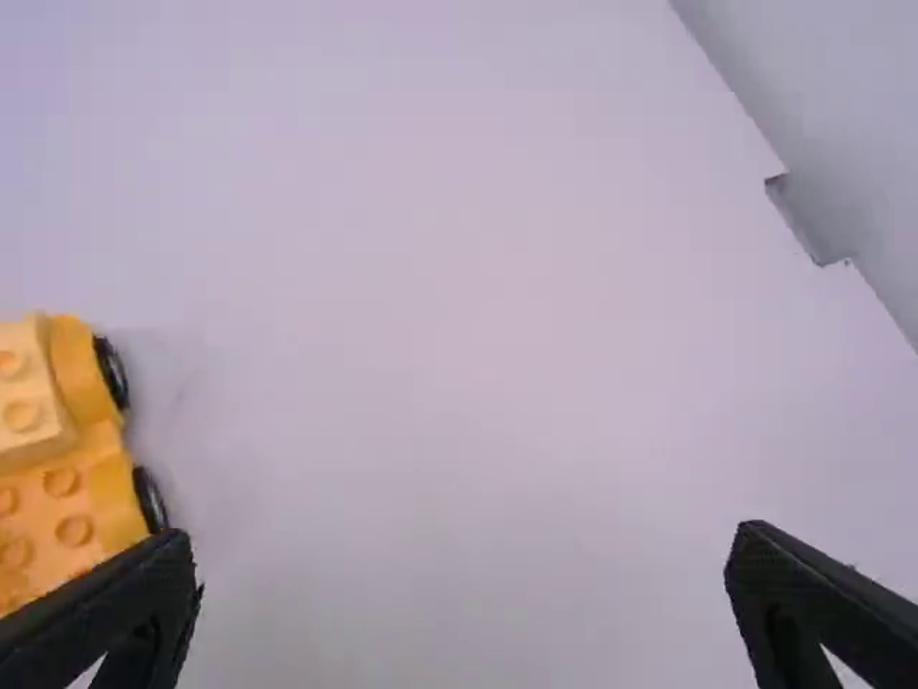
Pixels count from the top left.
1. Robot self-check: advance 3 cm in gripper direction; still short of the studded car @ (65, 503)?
yes
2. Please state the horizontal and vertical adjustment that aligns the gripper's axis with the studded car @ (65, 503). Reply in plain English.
Aligning the claw with the studded car @ (65, 503) in the end effector's frame takes 11.9 cm to the left and 4.1 cm down.
